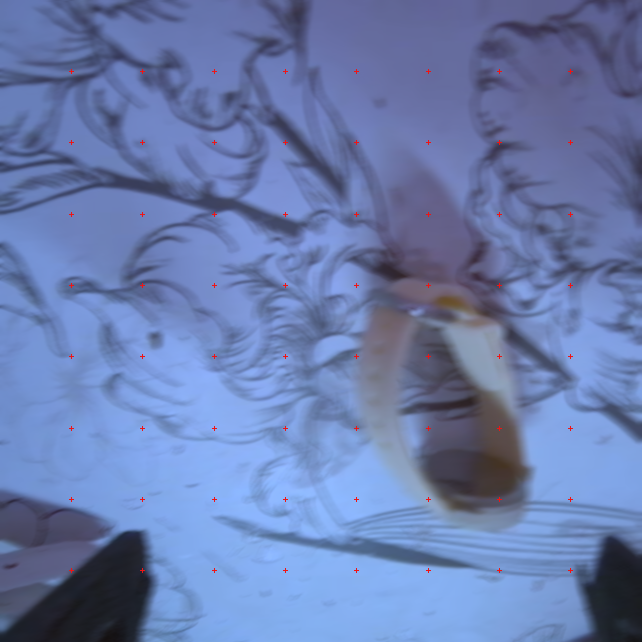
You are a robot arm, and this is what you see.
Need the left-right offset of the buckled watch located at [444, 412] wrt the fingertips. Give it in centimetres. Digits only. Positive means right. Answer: +2.3
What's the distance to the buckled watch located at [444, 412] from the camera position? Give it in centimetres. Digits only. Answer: 14.3
